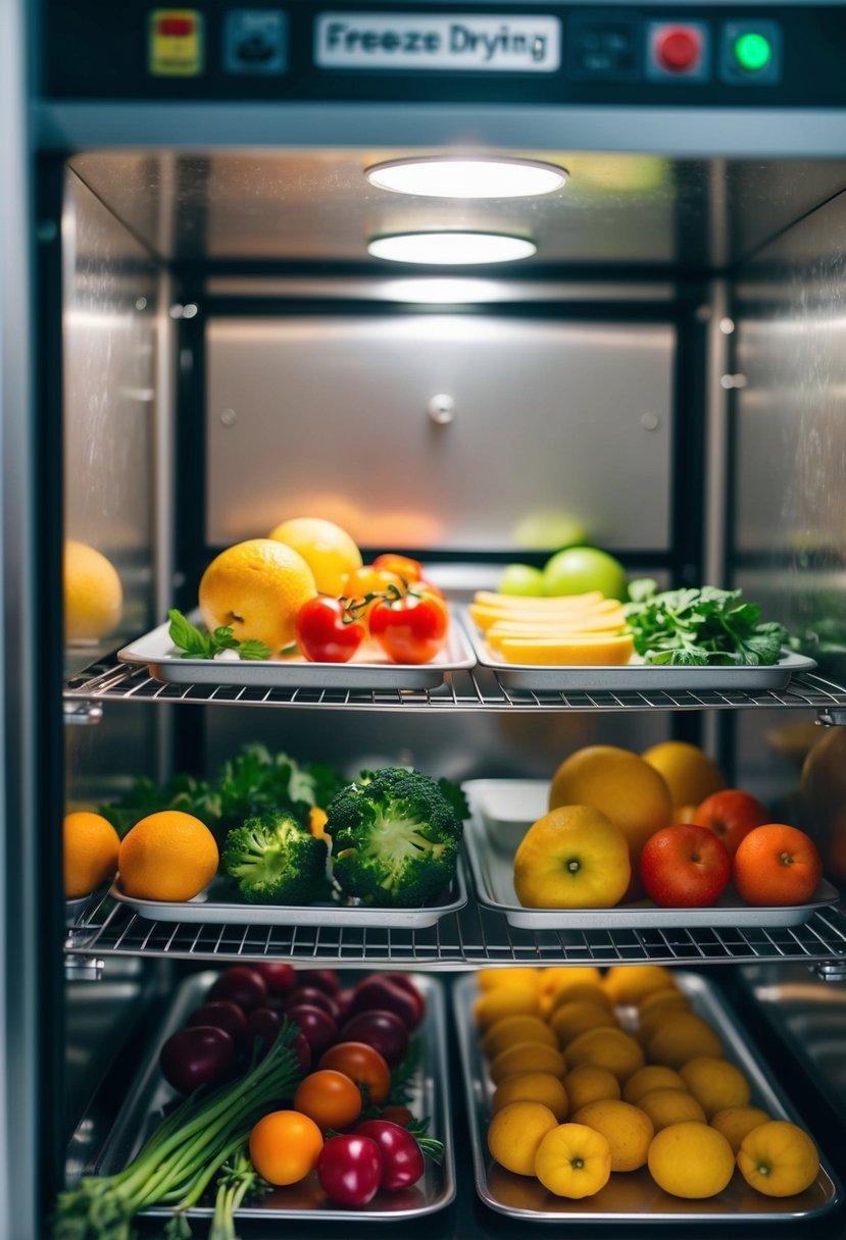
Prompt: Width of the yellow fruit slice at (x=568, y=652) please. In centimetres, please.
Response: Close to 2 centimetres.

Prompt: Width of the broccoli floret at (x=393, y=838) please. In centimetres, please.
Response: Close to 10 centimetres.

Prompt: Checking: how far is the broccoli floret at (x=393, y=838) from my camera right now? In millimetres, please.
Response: The broccoli floret at (x=393, y=838) sits about 1312 millimetres away.

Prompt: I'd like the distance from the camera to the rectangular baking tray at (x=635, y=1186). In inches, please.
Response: About 51 inches.

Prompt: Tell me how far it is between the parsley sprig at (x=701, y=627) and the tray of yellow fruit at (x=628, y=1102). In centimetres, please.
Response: About 37 centimetres.

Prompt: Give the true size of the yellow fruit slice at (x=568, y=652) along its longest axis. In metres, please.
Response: 0.10 metres or so.

